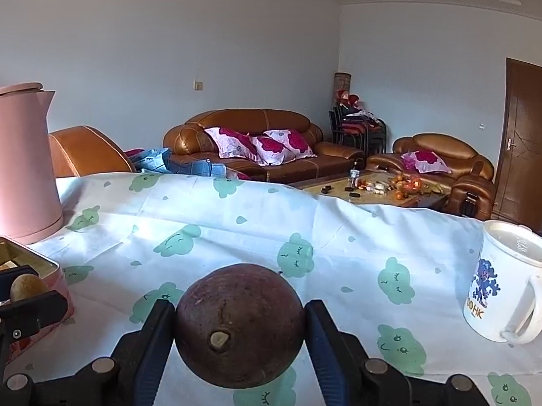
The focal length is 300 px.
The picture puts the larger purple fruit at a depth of 9.6 centimeters.
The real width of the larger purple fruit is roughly 4.7 centimeters.
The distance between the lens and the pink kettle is 34.4 centimeters.
